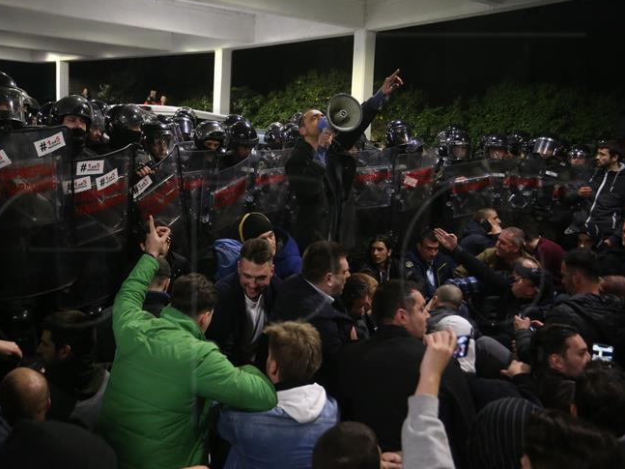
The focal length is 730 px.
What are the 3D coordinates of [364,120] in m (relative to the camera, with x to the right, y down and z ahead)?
(0.42, -0.91, 5.83)

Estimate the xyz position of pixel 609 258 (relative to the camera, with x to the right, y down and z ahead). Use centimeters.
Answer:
(229, 19, 573)

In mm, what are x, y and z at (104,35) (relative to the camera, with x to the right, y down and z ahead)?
(-4342, -4161, 15015)

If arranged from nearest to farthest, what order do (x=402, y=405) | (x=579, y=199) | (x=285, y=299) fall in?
(x=402, y=405)
(x=285, y=299)
(x=579, y=199)

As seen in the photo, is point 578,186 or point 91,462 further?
point 578,186

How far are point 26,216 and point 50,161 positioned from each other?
0.35 meters

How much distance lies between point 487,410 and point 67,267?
2.73m

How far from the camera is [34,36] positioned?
15.8 metres

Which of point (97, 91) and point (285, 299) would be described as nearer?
point (285, 299)

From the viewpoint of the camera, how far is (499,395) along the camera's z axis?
312cm

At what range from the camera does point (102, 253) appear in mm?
4563

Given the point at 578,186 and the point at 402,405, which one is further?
the point at 578,186

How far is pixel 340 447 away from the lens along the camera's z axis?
88.0 inches

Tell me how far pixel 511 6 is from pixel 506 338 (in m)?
7.10

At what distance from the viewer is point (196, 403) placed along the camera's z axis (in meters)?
2.85

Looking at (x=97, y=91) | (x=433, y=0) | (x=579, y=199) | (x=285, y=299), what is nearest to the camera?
(x=285, y=299)

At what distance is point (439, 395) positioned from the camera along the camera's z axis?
9.46ft

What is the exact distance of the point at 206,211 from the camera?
5351 mm

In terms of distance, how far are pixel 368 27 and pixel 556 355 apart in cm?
1032

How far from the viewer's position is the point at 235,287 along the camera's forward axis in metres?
3.96

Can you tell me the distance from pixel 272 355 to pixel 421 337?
761 mm

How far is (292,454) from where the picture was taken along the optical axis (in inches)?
108

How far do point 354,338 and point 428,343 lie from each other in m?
1.26
